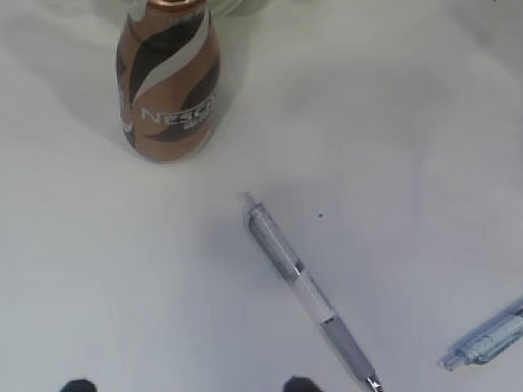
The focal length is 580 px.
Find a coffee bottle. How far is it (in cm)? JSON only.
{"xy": [168, 84], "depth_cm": 29.6}
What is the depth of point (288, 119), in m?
0.393
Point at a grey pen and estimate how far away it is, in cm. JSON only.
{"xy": [310, 299], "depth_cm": 35.5}
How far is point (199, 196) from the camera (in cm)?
37.6
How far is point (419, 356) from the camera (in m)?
0.354
